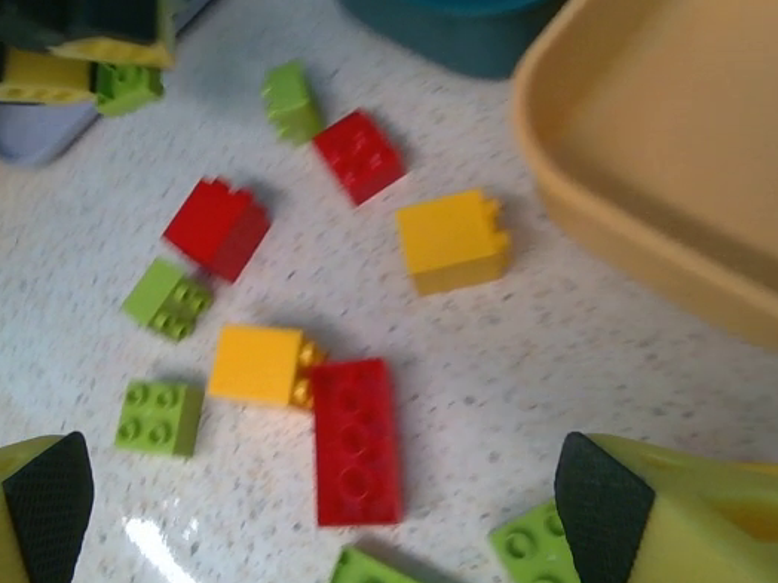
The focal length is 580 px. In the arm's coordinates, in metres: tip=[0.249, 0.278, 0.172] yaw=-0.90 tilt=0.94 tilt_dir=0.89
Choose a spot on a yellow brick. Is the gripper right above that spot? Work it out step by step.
Yellow brick: pixel (455, 244)
Spot straight below the gripper: (435, 501)
Error right in the picture ~ 0.020 m
Error up in the picture ~ 0.096 m
Picture right, in the arm's axes = (cos(yaw), sin(yaw)) = (cos(-0.90), sin(-0.90)) = (0.622, -0.783)
Picture up, in the arm's axes = (-sin(yaw), cos(yaw)) = (0.783, 0.622)
Move = error right * picture right + error up * picture up = 0.020 * (0.622, -0.783) + 0.096 * (0.783, 0.622) = (0.088, 0.044) m
Goal = tip + move = (0.249, 0.278) + (0.088, 0.044) = (0.337, 0.322) m
Distance to move = sqrt(0.088**2 + 0.044**2) = 0.098 m
Lined up (within 0.02 m)? 0.098 >= 0.02, so no
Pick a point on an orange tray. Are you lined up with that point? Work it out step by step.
Orange tray: pixel (649, 98)
Spot straight below the gripper: (435, 501)
Error right in the picture ~ 0.116 m
Error up in the picture ~ 0.170 m
Picture right, in the arm's axes = (cos(yaw), sin(yaw)) = (cos(-0.90), sin(-0.90)) = (0.622, -0.783)
Picture up, in the arm's axes = (-sin(yaw), cos(yaw)) = (0.783, 0.622)
Move = error right * picture right + error up * picture up = 0.116 * (0.622, -0.783) + 0.170 * (0.783, 0.622) = (0.205, 0.015) m
Goal = tip + move = (0.249, 0.278) + (0.205, 0.015) = (0.454, 0.293) m
Distance to move = sqrt(0.205**2 + 0.015**2) = 0.206 m
Lined up (within 0.02 m)? 0.206 >= 0.02, so no
